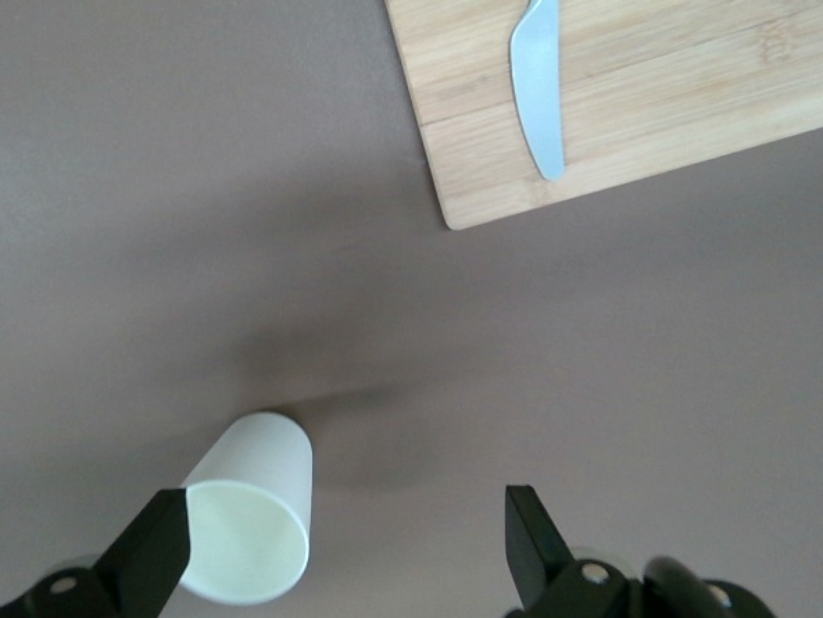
Answer false or true: in the wrist camera view, the gripper is to the left of the cup located at <247, 495>.

false

Does a rightward nudge carry the cup located at <247, 495> toward the centre or away from the centre of the image?

toward the centre

